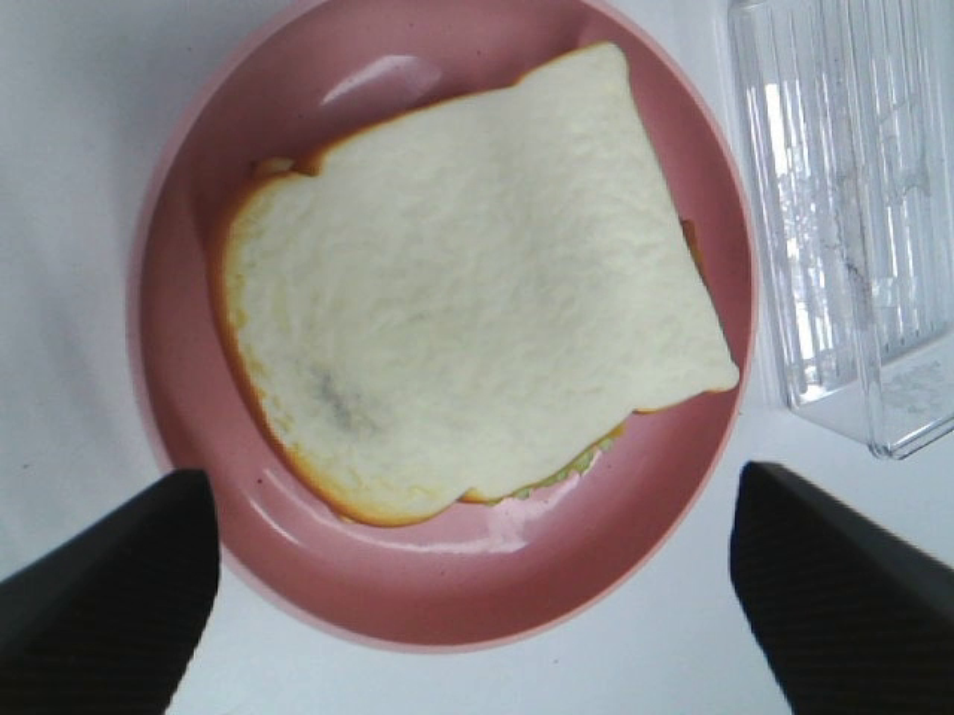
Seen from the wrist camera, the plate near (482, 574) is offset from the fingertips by 0.4 centimeters right.
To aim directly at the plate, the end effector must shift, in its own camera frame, down.
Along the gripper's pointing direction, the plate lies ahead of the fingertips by 10.5 centimeters.
